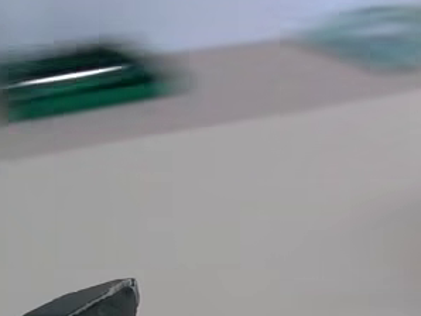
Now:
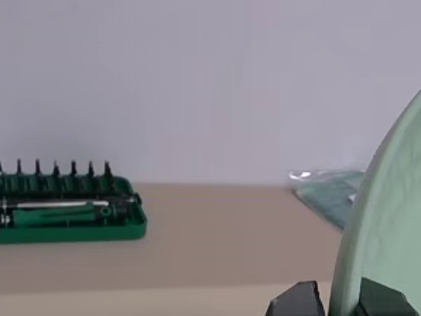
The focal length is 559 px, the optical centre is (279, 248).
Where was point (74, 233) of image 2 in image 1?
[110, 101]
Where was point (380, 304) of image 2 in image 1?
on the gripper
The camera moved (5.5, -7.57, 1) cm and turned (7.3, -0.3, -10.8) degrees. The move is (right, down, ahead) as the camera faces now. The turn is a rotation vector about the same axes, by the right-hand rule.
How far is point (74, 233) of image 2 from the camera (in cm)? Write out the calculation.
Match in image 1: (110, 101)
Lens distortion: small
Without the rotation = (110, 101) rotated by (-7.3, 0.3, 10.8) degrees = (141, 147)
Parallax in y = 147 - 233 = -86 px
Pixels from centre = 147 - 248 = -101 px
Depth = (focal length × move down - pixels from centre × move ahead) / parallax = (559 × (-7.57) - (-101) × 1) / (-86) = (-4231.63 - (-101)) / (-86) = -4130.63 / (-86) = 48.0 cm
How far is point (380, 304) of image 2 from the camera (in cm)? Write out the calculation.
Match in image 1: it moves with the camera, so can't triangulate
Depth by eye ≈ 8.1 cm
